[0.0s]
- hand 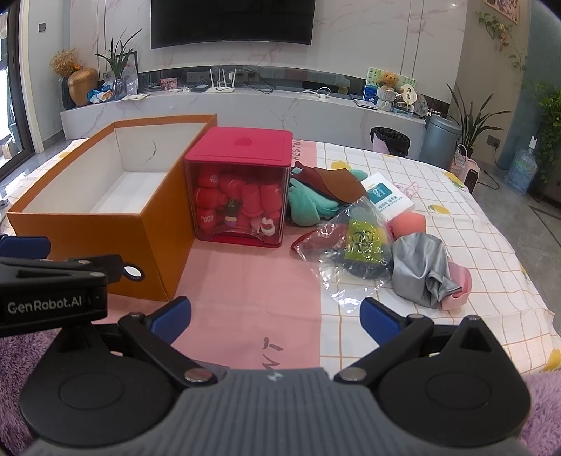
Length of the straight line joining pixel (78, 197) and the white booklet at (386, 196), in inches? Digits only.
19.5

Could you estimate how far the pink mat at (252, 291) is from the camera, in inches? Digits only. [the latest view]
11.2

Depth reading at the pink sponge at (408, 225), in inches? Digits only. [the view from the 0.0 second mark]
13.1

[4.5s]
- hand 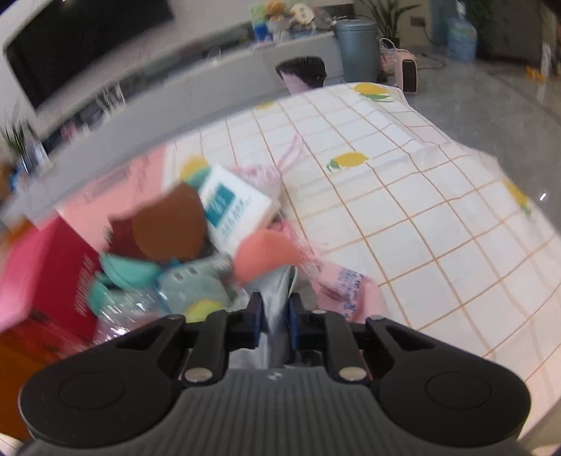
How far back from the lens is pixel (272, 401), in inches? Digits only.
2.1

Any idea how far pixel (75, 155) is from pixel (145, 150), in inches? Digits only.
21.6

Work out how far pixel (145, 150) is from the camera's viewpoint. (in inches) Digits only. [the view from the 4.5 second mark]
56.6

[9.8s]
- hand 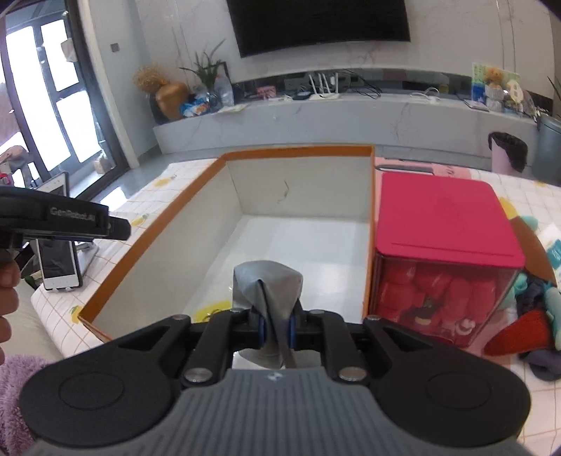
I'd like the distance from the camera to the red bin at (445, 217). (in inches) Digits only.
6.7

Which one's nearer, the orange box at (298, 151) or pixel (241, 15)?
orange box at (298, 151)

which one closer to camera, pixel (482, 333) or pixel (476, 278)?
pixel (476, 278)

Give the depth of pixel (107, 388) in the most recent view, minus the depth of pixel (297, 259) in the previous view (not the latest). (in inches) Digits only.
-6.1

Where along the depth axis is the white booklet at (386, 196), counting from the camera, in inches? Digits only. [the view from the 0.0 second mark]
15.4

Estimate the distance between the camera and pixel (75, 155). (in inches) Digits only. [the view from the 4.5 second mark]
52.4

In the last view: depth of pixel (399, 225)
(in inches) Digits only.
6.9

